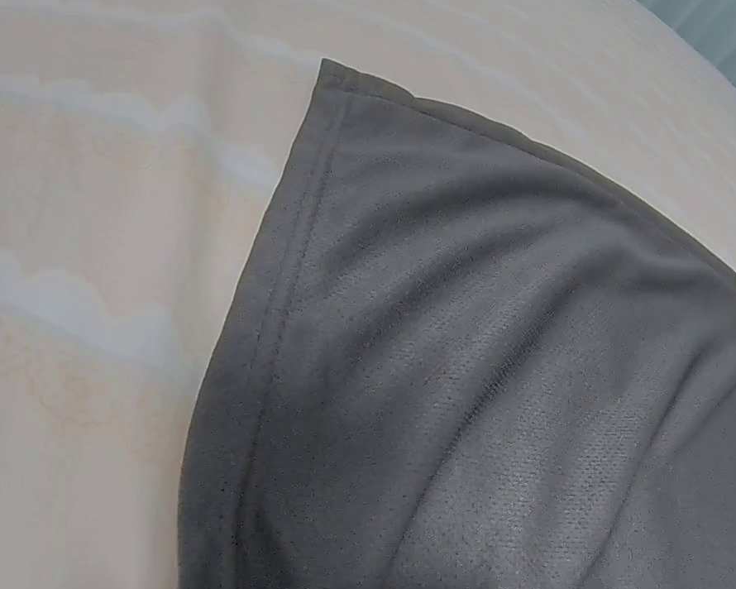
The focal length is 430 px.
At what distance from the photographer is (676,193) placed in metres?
0.274

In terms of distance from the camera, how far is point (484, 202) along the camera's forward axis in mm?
174

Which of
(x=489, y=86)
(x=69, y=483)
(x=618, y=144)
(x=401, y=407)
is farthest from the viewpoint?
(x=618, y=144)

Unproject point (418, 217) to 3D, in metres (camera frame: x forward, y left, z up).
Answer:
(0.157, -0.018, 0.028)

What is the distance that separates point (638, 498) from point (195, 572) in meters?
0.143

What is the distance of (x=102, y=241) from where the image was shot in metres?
0.119

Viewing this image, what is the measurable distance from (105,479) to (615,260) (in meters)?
0.210

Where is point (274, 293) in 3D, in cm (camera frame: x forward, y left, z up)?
(12.5, 2.7, 0.1)

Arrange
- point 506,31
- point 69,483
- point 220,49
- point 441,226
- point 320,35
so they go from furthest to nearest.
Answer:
point 506,31, point 320,35, point 220,49, point 441,226, point 69,483

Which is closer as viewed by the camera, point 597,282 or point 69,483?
point 69,483

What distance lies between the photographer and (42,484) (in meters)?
0.080

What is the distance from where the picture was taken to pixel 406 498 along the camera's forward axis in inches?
3.89

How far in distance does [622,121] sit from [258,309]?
1.048 ft

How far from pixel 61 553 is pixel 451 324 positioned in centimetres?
12.2

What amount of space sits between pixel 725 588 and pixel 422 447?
15.1 cm

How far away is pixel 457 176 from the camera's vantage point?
17.5 cm

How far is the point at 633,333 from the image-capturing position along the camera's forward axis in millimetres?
164

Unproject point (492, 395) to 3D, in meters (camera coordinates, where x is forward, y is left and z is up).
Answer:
(0.124, -0.038, -0.029)

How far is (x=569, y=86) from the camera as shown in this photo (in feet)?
0.962

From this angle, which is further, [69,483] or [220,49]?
[220,49]

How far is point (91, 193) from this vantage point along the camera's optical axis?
0.127m

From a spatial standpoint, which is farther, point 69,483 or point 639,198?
point 639,198

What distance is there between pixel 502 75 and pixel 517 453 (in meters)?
0.235
